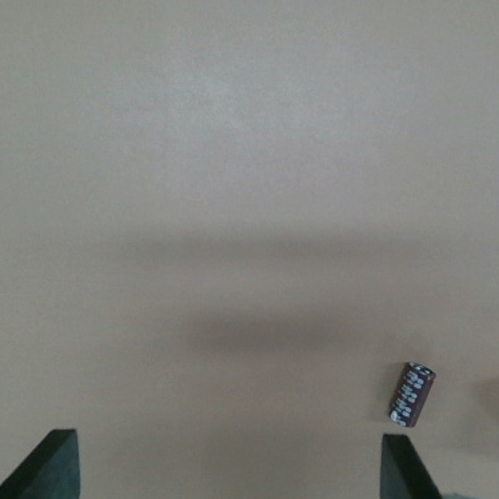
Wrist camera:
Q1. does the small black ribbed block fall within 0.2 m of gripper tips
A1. no

